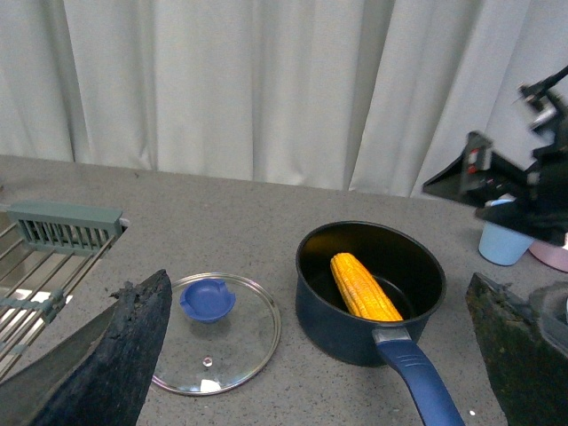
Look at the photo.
Find how much deeper the point at x=198, y=176 is than the point at x=461, y=91 in this image.
[a] 545 mm
[b] 296 mm
[c] 161 mm
c
Find how much deeper the point at x=20, y=106 is than the point at x=505, y=358 in this image.
[a] 612 mm
[b] 915 mm
[c] 1366 mm
a
what is distance of the point at x=198, y=233 to the camera
[a] 184 mm
[b] 270 mm
[c] 396 mm
[d] 579 mm
d
